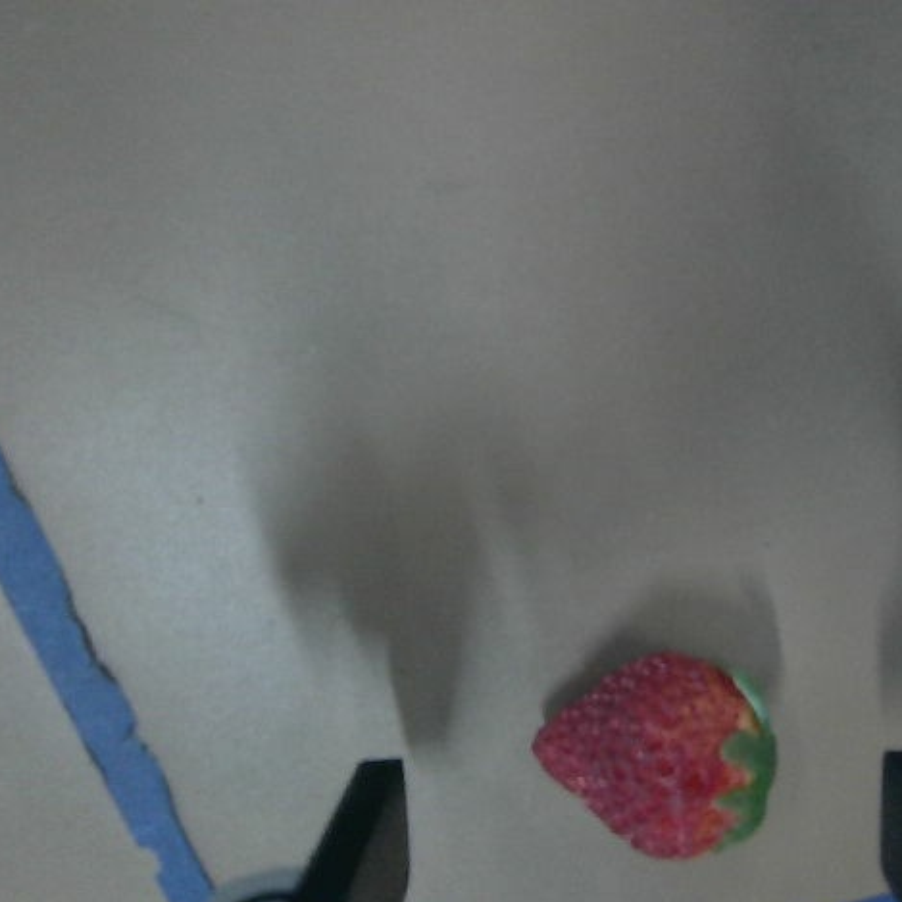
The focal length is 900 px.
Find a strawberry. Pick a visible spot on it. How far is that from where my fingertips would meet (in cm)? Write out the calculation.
Where the fingertips would meet: pixel (640, 786), depth ≈ 16.0 cm
Strawberry: pixel (666, 749), depth ≈ 13.6 cm
Forward = object depth − fingertip depth = 13.6 − 16.0 = -2.4 cm
Right of the fingertips ≈ 0.2 cm
Down from the fingertips ≈ -1.4 cm
Total distance = √(forward² + right² + down²) = √((-2.4)² + 0.2² + (-1.4)²) = 2.8 cm
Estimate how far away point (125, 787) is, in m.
0.154
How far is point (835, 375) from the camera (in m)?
0.143
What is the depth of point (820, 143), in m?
0.130
